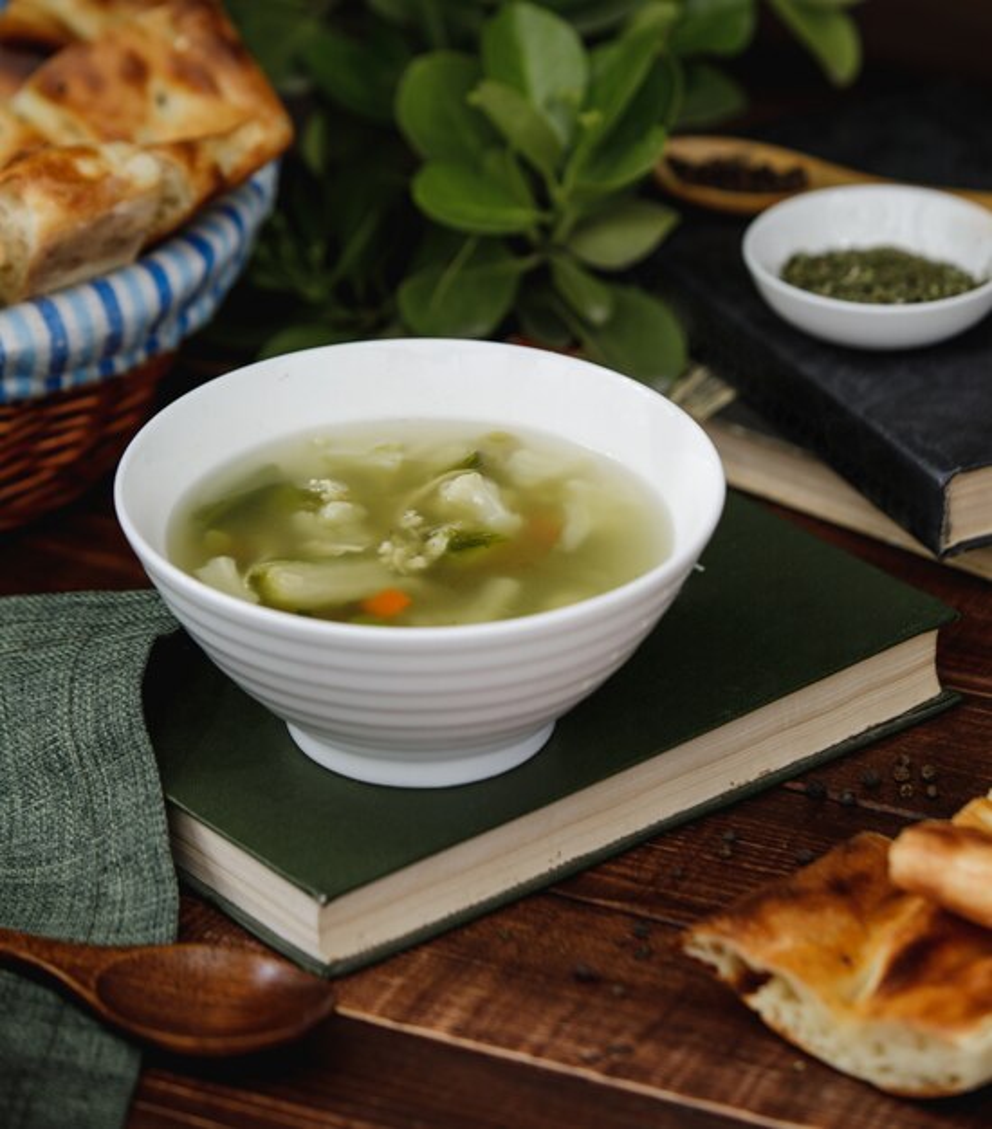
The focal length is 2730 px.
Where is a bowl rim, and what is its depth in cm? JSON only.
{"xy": [439, 630], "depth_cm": 65.8}
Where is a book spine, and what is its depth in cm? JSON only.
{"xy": [817, 417], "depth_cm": 91.2}
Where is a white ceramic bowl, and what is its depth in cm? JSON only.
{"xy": [419, 670], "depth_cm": 66.4}
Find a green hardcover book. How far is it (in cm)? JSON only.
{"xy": [596, 776], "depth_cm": 72.4}
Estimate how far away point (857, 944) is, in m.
0.674
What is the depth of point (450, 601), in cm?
71.3
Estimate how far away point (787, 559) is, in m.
0.821
